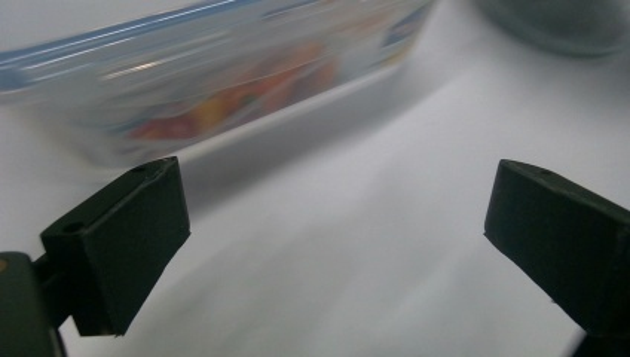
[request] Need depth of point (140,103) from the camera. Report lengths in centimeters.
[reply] ~11 cm.
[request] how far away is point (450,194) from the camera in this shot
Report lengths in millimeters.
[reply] ~151 mm.
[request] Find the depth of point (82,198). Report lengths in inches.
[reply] ~5 in.
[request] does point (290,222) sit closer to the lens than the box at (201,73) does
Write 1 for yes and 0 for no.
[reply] 0
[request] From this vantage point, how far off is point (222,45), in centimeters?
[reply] ~10 cm.
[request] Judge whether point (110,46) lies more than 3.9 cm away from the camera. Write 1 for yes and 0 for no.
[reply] 1
